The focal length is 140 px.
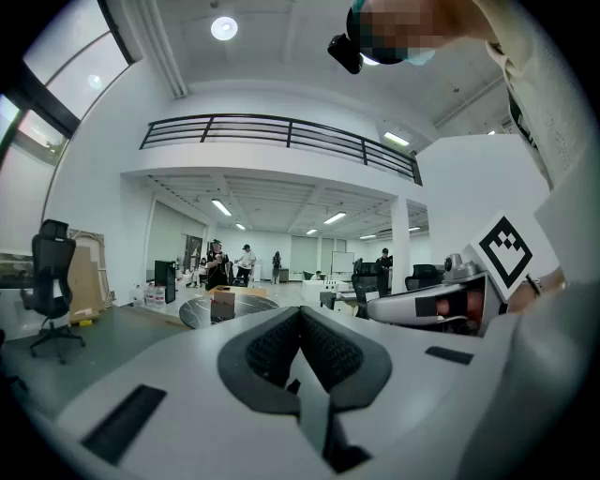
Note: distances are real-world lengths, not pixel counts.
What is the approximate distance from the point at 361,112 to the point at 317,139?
10.784ft

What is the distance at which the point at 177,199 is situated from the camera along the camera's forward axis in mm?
6241

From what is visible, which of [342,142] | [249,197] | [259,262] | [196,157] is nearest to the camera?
[196,157]

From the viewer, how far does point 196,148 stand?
10.316 feet

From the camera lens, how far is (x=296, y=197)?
6.193 metres

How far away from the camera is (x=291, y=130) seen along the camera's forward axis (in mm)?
4164

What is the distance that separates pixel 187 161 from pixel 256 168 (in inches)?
82.27

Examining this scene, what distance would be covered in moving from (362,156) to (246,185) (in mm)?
4646

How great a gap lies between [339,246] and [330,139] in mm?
8723

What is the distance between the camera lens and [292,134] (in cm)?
416.7

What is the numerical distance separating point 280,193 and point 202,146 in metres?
3.446

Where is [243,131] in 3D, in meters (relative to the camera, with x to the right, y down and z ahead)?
(-1.930, -3.580, 3.864)

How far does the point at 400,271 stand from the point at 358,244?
7595mm

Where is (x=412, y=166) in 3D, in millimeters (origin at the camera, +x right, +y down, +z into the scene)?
(5256, -3442, 5265)

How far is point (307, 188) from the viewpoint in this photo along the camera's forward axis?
5324 mm

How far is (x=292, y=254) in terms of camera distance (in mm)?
12337

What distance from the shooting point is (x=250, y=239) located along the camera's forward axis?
12289 millimetres

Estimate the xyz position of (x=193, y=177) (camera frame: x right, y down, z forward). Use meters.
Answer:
(-4.143, -2.361, 4.433)

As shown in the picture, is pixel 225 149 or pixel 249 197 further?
pixel 249 197

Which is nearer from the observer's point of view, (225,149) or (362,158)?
(225,149)

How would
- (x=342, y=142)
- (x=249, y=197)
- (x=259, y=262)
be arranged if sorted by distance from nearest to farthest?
1. (x=342, y=142)
2. (x=249, y=197)
3. (x=259, y=262)

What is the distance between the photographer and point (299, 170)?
12.228ft

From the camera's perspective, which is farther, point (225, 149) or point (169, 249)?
point (169, 249)
